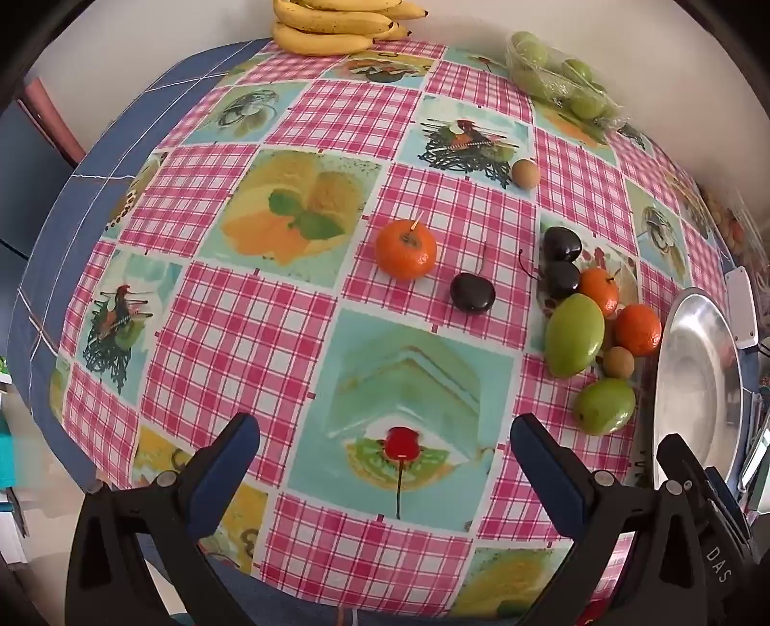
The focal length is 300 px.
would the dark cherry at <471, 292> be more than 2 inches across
No

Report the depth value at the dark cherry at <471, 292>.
About 6.5 inches

